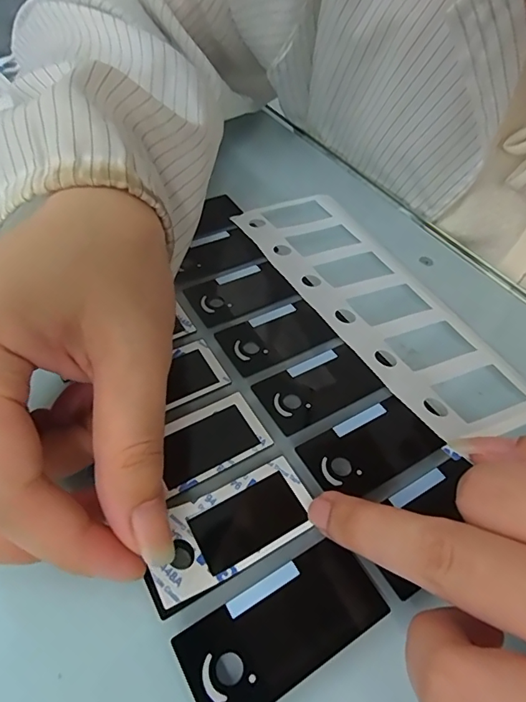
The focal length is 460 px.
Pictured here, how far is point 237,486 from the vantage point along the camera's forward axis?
0.164 meters

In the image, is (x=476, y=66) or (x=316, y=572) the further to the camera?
(x=476, y=66)

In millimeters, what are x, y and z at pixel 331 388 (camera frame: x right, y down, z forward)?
(28, 15, 194)

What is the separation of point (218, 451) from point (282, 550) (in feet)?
0.135

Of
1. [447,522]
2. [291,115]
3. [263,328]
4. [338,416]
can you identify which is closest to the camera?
[447,522]

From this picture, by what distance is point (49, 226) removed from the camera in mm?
139

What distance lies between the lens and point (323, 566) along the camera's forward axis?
0.148 meters

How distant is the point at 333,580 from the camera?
0.478 feet

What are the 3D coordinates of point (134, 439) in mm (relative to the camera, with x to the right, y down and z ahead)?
(-36, 25, 130)

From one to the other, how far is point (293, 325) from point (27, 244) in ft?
0.394

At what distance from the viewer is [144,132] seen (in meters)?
0.197

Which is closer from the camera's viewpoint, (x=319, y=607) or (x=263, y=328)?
(x=319, y=607)

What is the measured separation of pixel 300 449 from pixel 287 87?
24.0 cm

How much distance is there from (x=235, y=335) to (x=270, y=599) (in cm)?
10.8

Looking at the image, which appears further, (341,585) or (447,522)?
(341,585)

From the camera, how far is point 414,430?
19.7 centimetres

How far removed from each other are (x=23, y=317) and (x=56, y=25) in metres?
0.212

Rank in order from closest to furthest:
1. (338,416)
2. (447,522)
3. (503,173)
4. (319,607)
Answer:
(447,522), (319,607), (338,416), (503,173)

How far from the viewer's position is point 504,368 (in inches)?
7.67

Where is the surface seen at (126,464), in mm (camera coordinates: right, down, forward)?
(-38, 31, 128)

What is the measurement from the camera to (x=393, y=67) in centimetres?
23.3

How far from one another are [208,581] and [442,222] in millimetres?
232

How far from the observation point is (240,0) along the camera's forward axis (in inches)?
9.96
